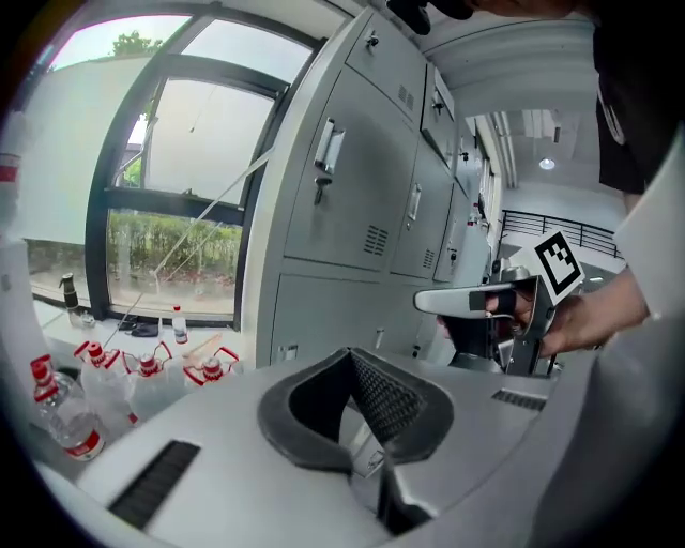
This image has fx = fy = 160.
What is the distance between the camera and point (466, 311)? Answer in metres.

0.134 m

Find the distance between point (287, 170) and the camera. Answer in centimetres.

21.0 cm

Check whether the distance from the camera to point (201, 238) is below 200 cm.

yes

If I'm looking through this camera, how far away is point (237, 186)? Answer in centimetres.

68.3 cm

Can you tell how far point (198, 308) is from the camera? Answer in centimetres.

74.2 cm

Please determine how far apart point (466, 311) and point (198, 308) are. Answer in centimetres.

115.8 cm

